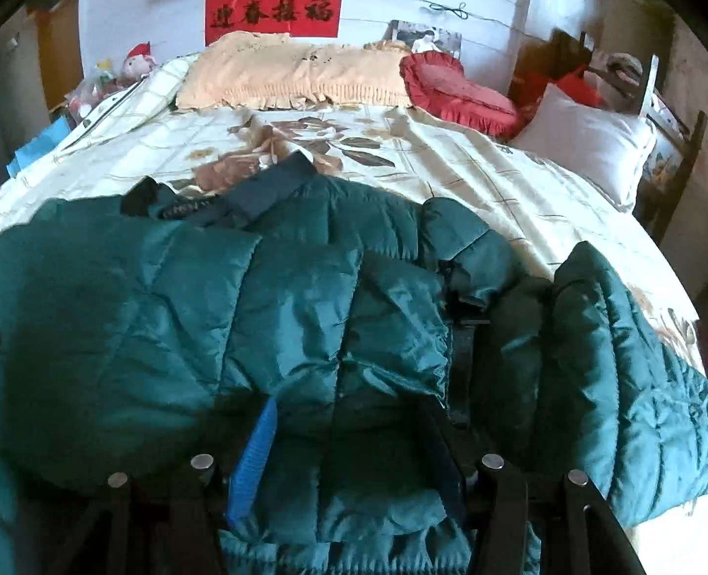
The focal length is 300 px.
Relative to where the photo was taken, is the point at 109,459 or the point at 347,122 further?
the point at 347,122

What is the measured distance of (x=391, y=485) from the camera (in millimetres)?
82

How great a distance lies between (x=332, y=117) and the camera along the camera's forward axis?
0.447 meters

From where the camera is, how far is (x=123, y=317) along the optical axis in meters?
0.101

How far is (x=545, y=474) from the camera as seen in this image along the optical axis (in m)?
0.085

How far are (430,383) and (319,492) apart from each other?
0.056m

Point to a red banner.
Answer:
(273, 12)

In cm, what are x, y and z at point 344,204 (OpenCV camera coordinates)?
(-0.6, -5.3, 19.0)

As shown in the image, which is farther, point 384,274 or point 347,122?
point 347,122

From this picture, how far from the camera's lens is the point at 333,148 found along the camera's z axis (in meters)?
0.342

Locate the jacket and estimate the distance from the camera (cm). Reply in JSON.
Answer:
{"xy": [192, 331], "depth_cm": 10.7}

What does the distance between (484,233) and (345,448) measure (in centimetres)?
15.5

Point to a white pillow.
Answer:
(586, 139)

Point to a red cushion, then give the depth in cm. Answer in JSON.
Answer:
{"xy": [458, 94], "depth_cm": 65.0}

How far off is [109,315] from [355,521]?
0.126 m

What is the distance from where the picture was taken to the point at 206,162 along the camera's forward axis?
12.21 inches

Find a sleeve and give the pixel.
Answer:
[625, 370]

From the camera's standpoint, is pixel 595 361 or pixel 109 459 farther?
pixel 595 361

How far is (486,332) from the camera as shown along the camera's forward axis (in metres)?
0.129

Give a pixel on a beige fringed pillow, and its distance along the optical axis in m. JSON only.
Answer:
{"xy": [290, 79], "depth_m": 0.656}

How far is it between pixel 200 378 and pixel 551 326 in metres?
0.152

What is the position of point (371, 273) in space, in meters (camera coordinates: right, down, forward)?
(0.007, -0.006, 0.128)

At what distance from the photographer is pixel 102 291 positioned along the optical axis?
4.08 inches
